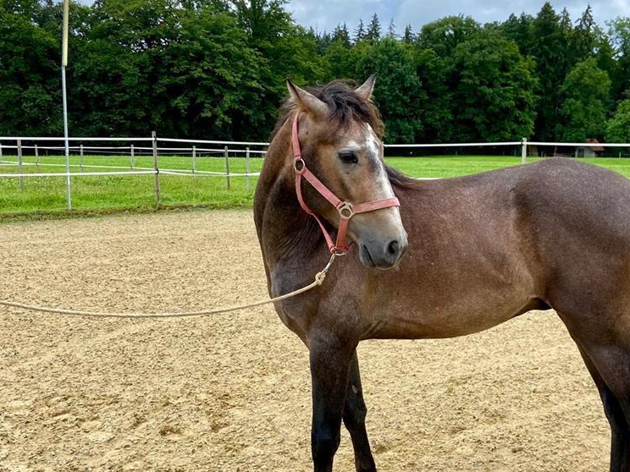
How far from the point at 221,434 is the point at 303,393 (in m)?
0.86

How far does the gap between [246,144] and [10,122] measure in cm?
3362

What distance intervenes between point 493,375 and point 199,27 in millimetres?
47633

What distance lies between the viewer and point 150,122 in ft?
156

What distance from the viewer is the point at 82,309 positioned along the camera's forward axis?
23.2ft

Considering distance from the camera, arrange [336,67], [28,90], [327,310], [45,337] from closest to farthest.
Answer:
[327,310] → [45,337] → [28,90] → [336,67]

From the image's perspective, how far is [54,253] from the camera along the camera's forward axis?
400 inches

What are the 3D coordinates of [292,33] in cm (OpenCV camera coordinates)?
(-185, -1764, 5529)

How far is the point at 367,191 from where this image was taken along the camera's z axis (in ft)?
8.47

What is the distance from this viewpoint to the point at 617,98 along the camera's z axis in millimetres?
65136

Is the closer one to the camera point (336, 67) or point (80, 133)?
point (80, 133)

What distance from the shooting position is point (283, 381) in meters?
5.10

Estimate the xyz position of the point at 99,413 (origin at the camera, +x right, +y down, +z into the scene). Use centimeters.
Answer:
(-152, 126, 453)

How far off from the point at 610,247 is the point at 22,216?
1345 centimetres

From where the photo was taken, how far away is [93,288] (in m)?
7.93

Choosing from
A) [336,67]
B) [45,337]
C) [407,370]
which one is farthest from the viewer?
[336,67]

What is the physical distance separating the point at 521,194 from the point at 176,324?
465cm

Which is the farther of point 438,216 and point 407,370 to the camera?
point 407,370

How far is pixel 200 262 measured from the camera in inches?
377

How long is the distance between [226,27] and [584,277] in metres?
50.7

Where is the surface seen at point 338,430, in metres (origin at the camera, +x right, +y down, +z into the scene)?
(0.11, 0.94, 2.98)

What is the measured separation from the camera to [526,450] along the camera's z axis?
3.81m

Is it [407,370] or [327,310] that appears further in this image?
[407,370]
